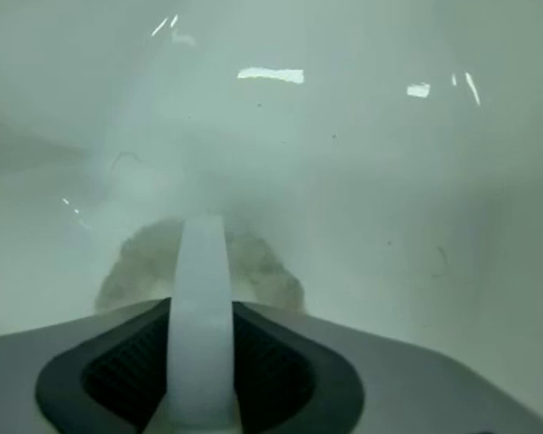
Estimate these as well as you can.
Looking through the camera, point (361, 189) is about 21.0 cm away.
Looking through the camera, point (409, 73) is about 21.6 cm away.
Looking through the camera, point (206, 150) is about 24.0 cm away.
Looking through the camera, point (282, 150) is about 22.7 cm away.
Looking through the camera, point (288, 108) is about 23.3 cm away.
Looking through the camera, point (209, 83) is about 25.4 cm away.
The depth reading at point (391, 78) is 21.9 cm.
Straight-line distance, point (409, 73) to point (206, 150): 23.4 cm.
